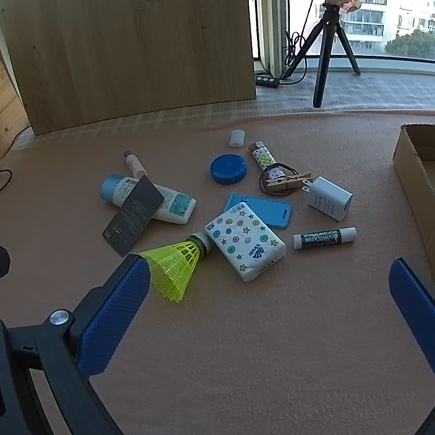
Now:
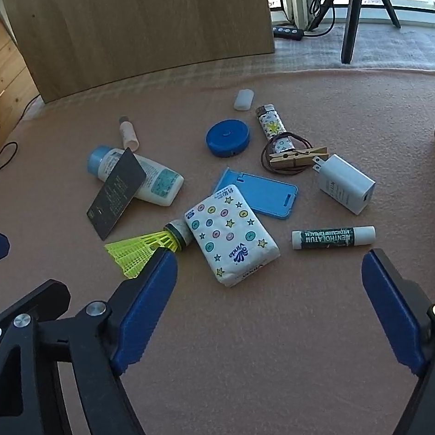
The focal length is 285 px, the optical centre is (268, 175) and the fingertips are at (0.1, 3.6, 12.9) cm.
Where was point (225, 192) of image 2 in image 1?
[238, 208]
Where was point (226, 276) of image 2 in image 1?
[248, 270]
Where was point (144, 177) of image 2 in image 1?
[162, 200]
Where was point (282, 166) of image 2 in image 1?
[276, 189]
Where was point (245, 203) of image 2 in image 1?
[255, 215]
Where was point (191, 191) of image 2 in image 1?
[202, 211]
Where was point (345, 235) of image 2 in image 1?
[334, 234]
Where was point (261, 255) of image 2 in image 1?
[274, 251]
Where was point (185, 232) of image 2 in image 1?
[206, 240]
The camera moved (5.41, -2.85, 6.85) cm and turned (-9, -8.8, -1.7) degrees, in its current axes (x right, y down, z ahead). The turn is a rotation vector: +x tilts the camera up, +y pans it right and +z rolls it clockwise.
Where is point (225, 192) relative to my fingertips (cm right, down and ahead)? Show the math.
In image 1: (238, 208)
Lens distortion: small
Without the rotation = (238, 208) rotated by (9, 8.8, 1.7) degrees = (282, 163)
Parallax in x = 282 - 225 = 57 px
Pixels from centre = 282 - 268 = 14 px
Depth = (focal length * move right - pixels from centre * move ahead) / parallax = (285 * 5.41 - 14 * 6.85) / 57 = (1541.85 - 95.9) / 57 = 1445.95 / 57 = 25.4 cm
Right of the camera = (x - centre x) * depth / focal length = (225 - 268) * 25.4 / 285 = -3.8 cm
Down from the camera = (y - centre y) * depth / focal length = (192 - 175) * 25.4 / 285 = 1.5 cm
Offset = (right, down, depth) - fingertips = (-3.8, 1.5, 25.4) - (0.1, 3.6, 12.9) = (-3.9, -2.1, 12.5) cm
Is that point where the fingertips would close? no
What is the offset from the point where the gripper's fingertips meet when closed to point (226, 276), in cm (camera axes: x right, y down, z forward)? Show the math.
In image 1: (248, 270)
Lens distortion: small
Without the rotation = (248, 270) rotated by (9, 8.8, 1.7) degrees = (290, 222)
Parallax in x = 290 - 226 = 64 px
Pixels from centre = 290 - 268 = 22 px
Depth = (focal length * move right - pixels from centre * move ahead) / parallax = (285 * 5.41 - 22 * 6.85) / 64 = (1541.85 - 150.7) / 64 = 1391.15 / 64 = 21.7 cm
Right of the camera ≈ -3.3 cm
Down from the camera ≈ 8.1 cm
Offset = (right, down, depth) - fingertips = (-3.3, 8.1, 21.7) - (0.1, 3.6, 12.9) = (-3.4, 4.5, 8.8) cm
Is that point where the fingertips would close? no
